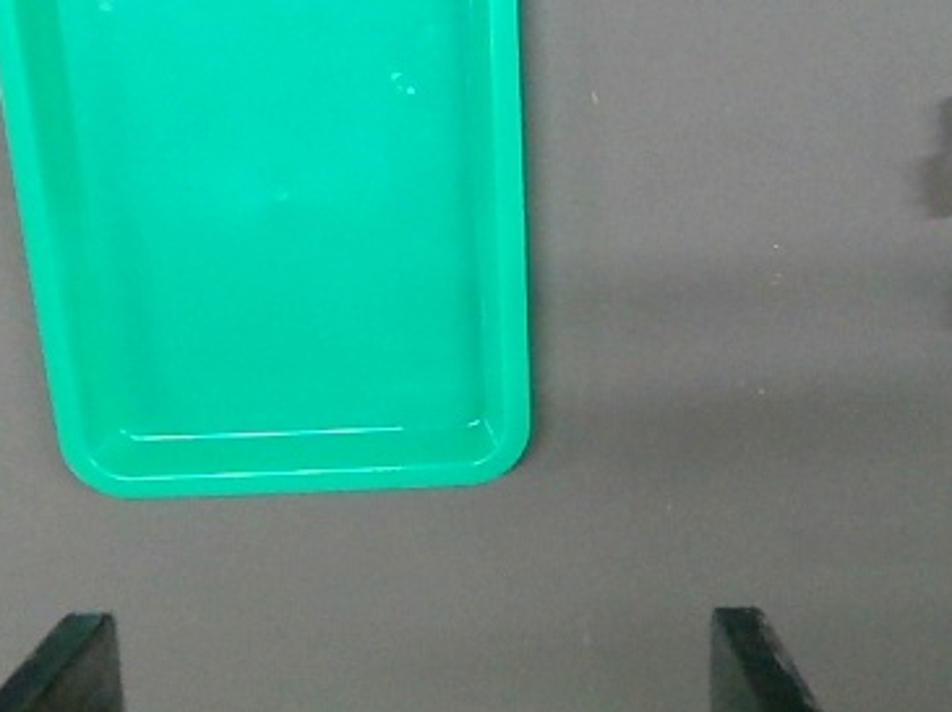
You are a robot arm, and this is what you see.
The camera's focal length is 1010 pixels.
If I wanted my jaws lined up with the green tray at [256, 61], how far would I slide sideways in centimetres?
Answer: Left 11.0 centimetres.
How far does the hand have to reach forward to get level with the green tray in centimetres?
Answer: 38.4 centimetres.
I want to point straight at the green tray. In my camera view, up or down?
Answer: Up.
